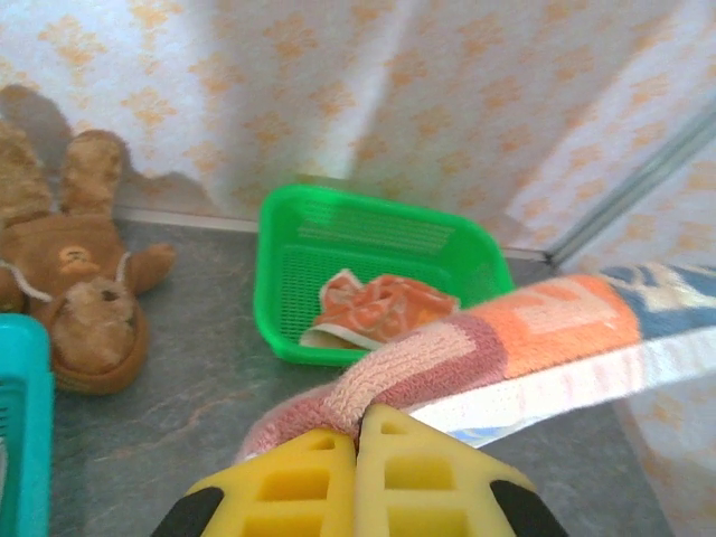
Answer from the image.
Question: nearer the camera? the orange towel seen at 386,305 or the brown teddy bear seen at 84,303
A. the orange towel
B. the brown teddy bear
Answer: B

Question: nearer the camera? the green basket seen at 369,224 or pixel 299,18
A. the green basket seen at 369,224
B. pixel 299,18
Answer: B

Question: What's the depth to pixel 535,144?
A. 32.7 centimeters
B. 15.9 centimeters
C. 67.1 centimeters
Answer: C

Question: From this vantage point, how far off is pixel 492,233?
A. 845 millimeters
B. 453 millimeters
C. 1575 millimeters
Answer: A

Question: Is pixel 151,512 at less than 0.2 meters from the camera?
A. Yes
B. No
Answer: B

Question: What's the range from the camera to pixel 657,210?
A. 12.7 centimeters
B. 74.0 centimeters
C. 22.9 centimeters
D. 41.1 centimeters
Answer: B

